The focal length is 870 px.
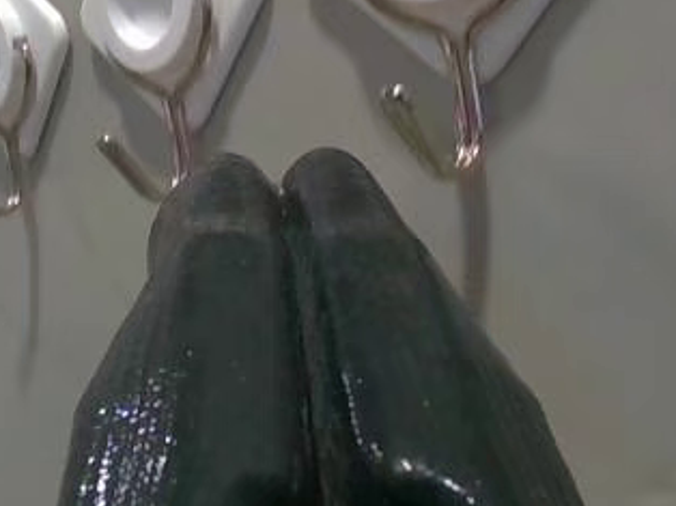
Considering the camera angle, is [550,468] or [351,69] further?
[351,69]

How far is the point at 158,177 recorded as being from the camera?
176 mm

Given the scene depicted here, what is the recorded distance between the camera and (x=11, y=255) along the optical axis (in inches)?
8.41

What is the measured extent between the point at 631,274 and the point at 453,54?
0.04 m

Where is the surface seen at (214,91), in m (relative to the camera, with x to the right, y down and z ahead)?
(-0.023, -0.030, 0.160)

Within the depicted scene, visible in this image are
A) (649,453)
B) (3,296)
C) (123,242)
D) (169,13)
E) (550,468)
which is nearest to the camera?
(550,468)

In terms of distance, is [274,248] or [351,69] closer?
[274,248]

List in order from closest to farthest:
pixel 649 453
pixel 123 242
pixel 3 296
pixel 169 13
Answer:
pixel 649 453
pixel 169 13
pixel 123 242
pixel 3 296

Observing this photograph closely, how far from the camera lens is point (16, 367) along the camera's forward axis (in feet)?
0.73

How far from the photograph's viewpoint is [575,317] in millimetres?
129

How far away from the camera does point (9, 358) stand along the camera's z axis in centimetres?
22.3

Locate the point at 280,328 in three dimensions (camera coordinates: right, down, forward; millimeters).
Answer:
(-5, 6, 69)

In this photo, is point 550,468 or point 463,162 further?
point 463,162

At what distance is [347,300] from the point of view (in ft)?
0.23

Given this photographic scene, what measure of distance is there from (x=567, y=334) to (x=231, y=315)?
0.243 feet

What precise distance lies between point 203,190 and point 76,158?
0.371 ft

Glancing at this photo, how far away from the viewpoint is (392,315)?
0.226 ft

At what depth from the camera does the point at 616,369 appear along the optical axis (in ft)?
0.42

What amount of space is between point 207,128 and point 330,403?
0.354ft

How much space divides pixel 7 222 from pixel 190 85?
0.08m

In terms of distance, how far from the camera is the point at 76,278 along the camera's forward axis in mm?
199

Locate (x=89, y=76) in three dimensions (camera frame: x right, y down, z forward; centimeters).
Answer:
(-5.4, -3.8, 18.3)

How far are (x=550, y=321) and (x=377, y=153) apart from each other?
3.6cm
